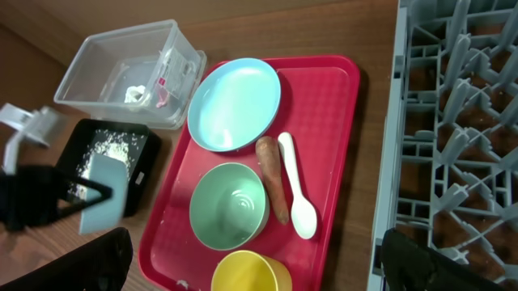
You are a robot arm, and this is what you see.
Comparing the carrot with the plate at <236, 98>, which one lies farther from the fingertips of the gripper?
The plate
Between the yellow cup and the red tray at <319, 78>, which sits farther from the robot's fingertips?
The red tray
